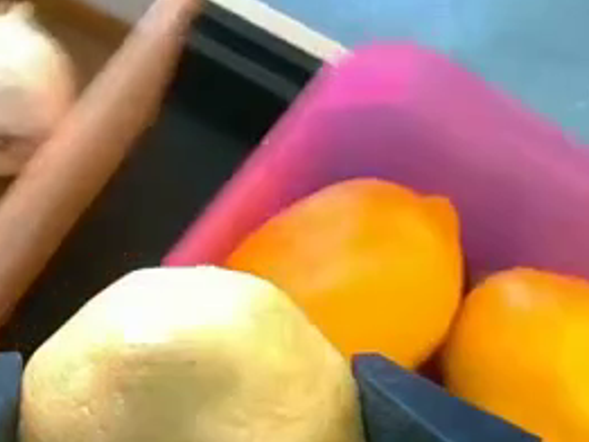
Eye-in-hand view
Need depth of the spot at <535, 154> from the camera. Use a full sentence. The picture puts the spot at <535, 154> at a depth of 181 mm.
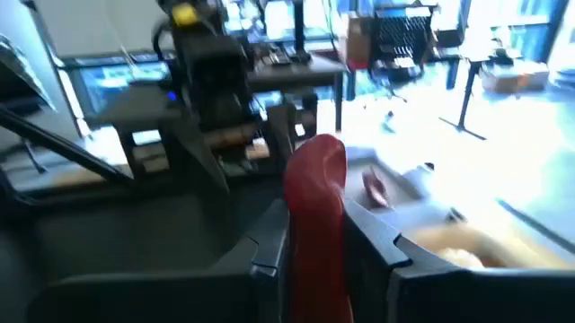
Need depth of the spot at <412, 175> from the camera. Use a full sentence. The picture puts the spot at <412, 175> at a depth of 532 mm.
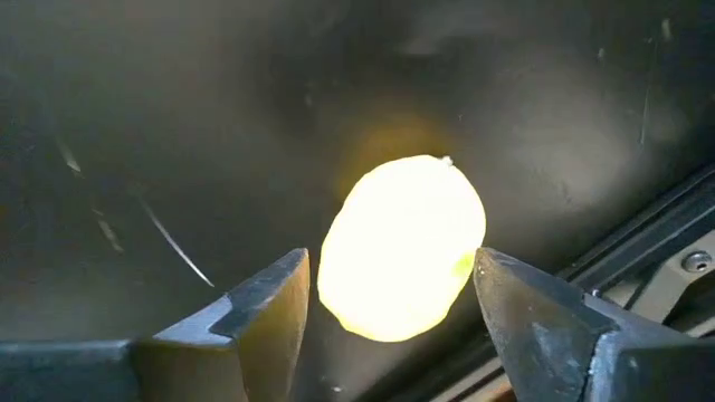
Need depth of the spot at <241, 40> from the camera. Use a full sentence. The picture puts the spot at <241, 40> at a depth of 118 mm.
